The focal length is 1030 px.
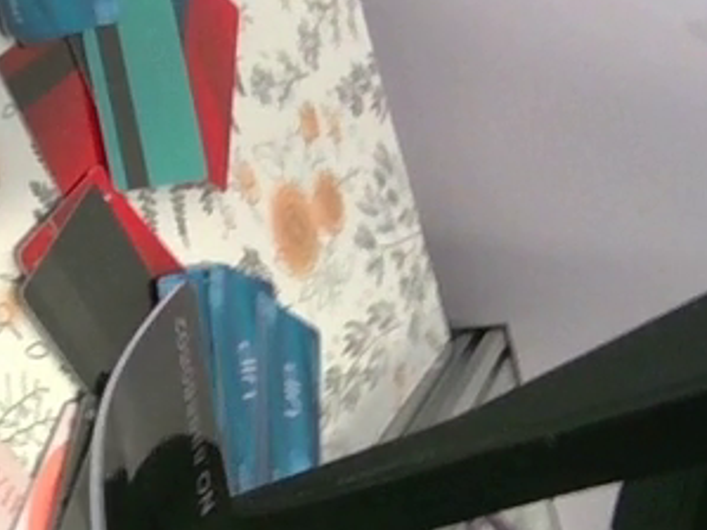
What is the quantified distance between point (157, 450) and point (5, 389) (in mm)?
175

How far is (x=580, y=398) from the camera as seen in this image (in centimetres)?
13.8

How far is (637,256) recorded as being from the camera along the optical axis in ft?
2.111

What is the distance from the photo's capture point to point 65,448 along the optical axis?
28.6cm

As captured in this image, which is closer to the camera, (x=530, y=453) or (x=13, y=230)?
(x=530, y=453)

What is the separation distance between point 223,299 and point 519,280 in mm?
333

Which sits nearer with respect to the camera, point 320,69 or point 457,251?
point 320,69

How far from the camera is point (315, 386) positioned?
434 millimetres

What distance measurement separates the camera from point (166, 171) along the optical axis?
349 millimetres

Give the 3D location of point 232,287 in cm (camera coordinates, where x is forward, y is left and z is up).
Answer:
(37.9, 4.6, -0.8)

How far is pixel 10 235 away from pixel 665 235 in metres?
0.446

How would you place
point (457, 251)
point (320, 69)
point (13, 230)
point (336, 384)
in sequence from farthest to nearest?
1. point (457, 251)
2. point (320, 69)
3. point (336, 384)
4. point (13, 230)

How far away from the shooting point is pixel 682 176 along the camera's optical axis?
0.620 meters

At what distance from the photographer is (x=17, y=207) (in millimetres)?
282

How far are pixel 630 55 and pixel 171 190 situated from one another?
33.5 centimetres

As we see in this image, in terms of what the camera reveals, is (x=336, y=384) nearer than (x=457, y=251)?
Yes

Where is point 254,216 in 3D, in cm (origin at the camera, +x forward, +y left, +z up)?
(41.2, 4.1, 1.9)

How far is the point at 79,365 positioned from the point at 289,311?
0.451 ft

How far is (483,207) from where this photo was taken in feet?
2.167

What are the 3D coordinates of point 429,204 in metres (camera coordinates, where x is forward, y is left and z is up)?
(0.670, -0.044, 0.038)

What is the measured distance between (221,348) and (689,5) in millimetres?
353

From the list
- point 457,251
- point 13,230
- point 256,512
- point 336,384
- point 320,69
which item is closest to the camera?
point 256,512

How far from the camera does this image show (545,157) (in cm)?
63.8
